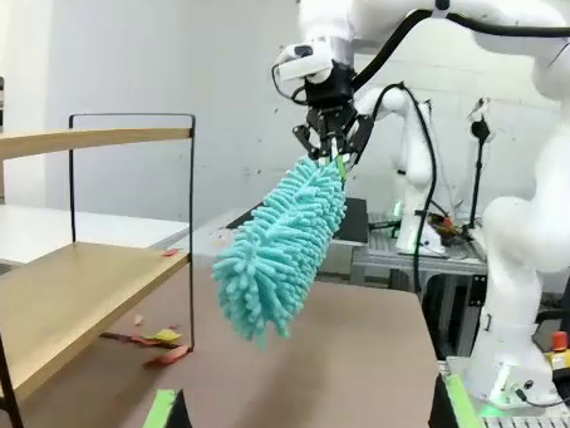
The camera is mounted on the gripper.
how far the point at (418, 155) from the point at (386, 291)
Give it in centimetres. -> 101.6 centimetres.
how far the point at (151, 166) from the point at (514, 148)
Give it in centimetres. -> 260.0 centimetres.
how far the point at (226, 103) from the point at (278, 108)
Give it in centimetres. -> 38.3 centimetres.
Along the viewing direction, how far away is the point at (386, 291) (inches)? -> 39.1 inches.
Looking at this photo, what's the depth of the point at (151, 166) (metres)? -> 2.856 metres.
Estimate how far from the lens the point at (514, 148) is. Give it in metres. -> 3.123 metres.
